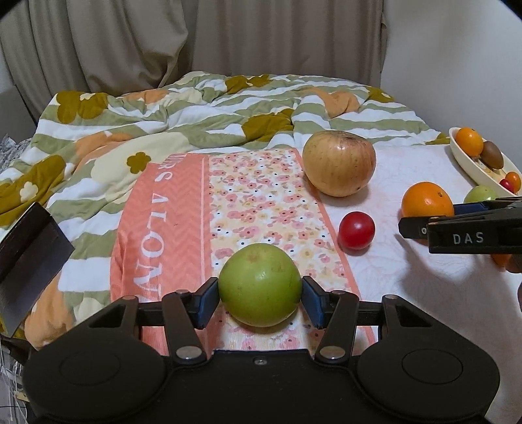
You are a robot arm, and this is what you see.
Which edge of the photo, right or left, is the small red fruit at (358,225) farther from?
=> left
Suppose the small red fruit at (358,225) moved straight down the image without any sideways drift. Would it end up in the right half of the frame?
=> yes
